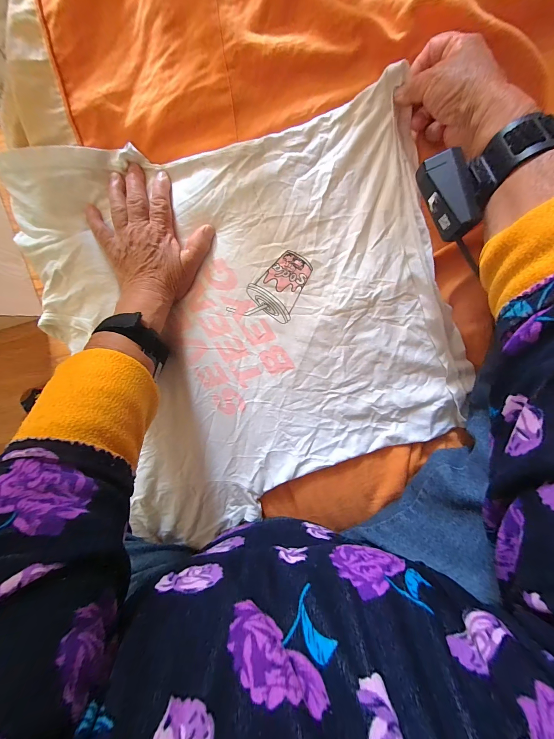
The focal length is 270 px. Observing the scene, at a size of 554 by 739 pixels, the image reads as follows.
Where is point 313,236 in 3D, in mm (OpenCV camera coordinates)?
(43, -161, 317)

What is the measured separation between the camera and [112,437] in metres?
0.221

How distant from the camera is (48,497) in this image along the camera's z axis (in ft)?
0.575

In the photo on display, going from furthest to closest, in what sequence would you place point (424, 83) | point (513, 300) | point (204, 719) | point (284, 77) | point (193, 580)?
point (284, 77), point (424, 83), point (193, 580), point (513, 300), point (204, 719)

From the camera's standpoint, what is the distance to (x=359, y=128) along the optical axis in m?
0.292

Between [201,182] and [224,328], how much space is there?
0.167 m

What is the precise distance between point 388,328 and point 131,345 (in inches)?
11.26

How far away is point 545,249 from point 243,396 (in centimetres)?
30.1

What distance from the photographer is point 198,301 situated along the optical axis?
0.338 m

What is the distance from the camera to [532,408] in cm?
16.0

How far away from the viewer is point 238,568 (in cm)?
21.5

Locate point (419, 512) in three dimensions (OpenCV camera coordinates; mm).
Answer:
(161, 159, 320)

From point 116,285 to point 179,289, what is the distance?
78 mm

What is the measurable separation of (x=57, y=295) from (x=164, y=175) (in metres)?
0.193

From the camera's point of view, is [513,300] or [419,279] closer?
[513,300]

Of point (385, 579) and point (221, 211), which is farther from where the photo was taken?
point (221, 211)

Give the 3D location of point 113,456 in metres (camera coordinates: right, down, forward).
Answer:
(-0.126, 0.065, 0.217)

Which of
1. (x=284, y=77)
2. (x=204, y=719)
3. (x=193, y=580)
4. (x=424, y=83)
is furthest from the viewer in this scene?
(x=284, y=77)

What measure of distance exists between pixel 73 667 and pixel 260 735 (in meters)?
0.094

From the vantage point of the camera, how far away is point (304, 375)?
1.126 feet

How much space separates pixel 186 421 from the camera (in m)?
0.363

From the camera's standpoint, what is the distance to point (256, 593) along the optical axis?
20.2 cm

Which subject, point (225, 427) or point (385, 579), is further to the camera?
point (225, 427)
